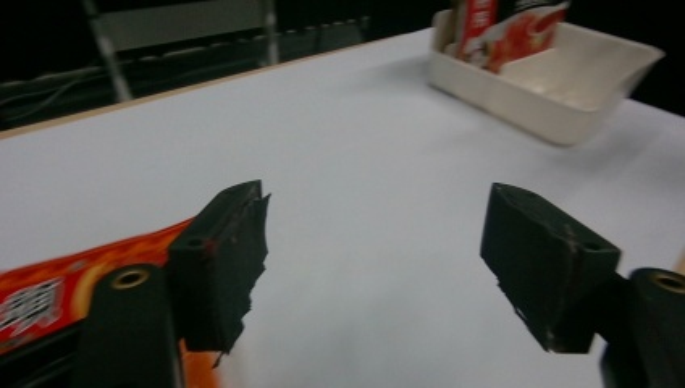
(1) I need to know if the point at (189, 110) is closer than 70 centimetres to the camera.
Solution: yes
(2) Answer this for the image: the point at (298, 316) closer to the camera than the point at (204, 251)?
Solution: no
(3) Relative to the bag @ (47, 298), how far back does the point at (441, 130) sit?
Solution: 19.7 centimetres
